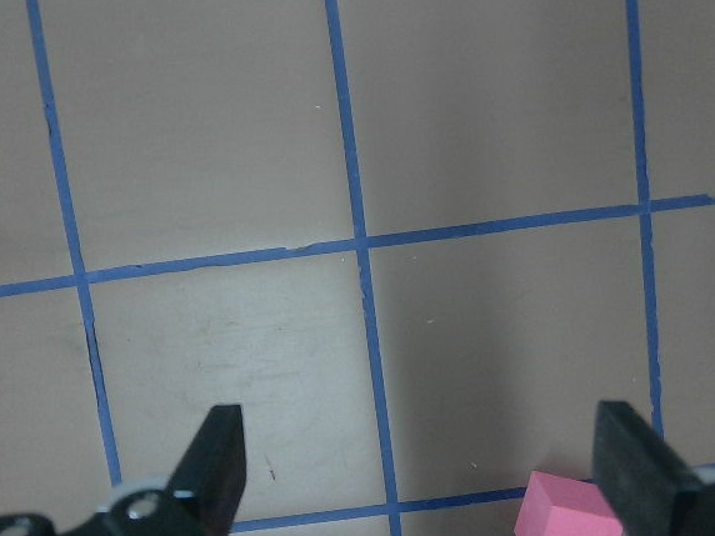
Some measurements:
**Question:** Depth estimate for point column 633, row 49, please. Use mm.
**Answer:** 468 mm

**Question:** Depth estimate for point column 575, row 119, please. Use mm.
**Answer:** 475 mm

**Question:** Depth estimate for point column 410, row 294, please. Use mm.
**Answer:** 494 mm

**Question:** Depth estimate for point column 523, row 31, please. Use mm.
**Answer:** 469 mm

